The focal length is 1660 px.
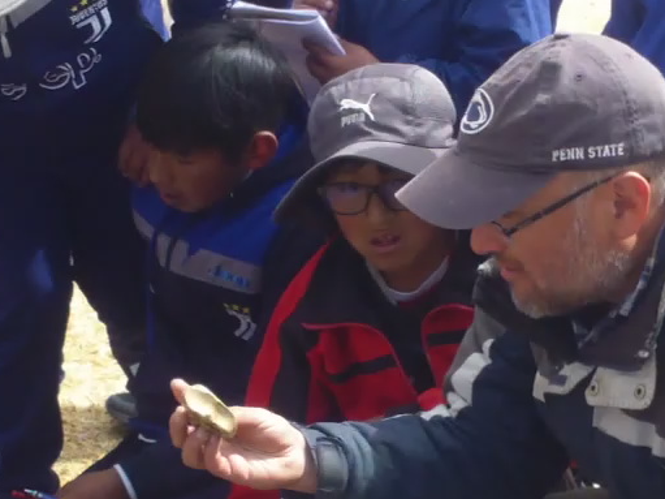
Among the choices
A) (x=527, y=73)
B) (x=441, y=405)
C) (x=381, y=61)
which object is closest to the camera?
(x=527, y=73)

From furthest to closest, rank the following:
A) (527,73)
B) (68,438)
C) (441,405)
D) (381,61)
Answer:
(68,438) → (381,61) → (441,405) → (527,73)

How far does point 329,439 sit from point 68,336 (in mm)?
2705

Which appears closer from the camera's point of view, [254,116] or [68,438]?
[254,116]

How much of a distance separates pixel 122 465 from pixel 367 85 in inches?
37.7

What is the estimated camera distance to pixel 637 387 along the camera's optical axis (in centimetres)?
239

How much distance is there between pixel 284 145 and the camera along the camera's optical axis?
3272 millimetres

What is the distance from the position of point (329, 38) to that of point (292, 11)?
10 centimetres

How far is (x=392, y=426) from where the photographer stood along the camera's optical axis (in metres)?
2.62

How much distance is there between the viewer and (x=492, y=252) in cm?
238

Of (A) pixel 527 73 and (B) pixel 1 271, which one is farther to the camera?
(B) pixel 1 271

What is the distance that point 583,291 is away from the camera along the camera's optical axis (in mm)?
2362

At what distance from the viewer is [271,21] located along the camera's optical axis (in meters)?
3.22

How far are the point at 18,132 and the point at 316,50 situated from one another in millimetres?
630

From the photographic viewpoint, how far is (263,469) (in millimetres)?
2426

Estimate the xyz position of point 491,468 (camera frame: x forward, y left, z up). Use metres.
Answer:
(2.65, -0.25, -0.35)

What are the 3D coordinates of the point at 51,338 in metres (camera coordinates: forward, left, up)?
(3.58, 0.61, -0.19)

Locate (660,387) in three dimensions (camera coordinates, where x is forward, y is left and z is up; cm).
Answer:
(239, -46, -20)

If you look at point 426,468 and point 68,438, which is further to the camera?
point 68,438

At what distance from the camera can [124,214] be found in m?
3.60

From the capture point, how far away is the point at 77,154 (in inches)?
137

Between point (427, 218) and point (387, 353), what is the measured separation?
672 millimetres

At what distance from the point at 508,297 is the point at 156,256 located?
1.05 m
